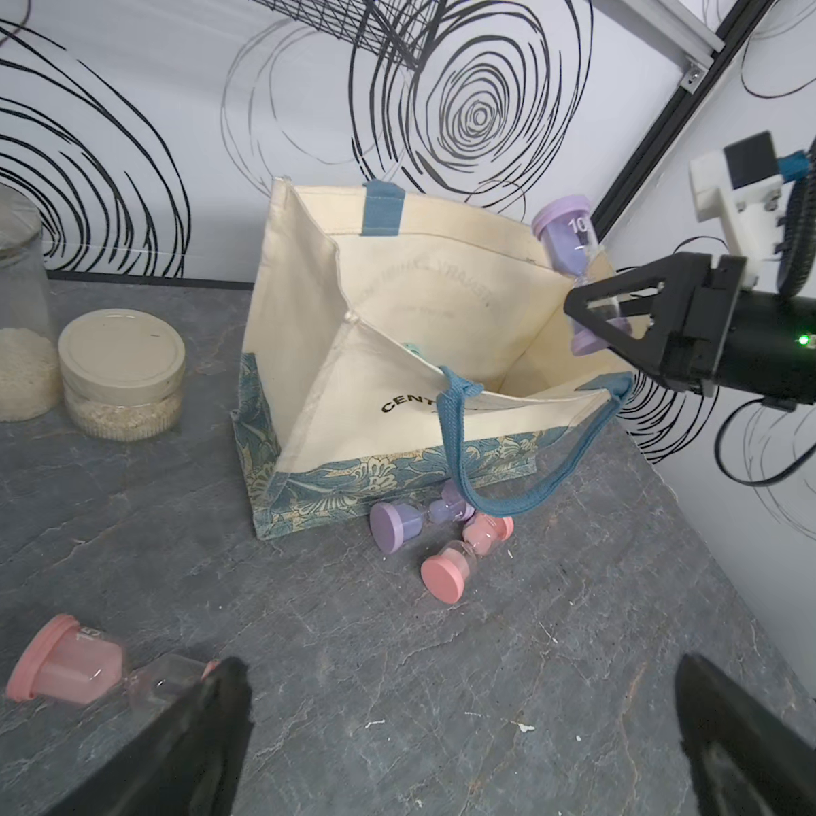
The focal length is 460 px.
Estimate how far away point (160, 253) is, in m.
0.515
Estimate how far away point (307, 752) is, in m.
0.315
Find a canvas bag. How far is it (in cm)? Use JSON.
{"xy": [408, 321], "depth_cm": 46.3}
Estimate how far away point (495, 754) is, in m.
0.369
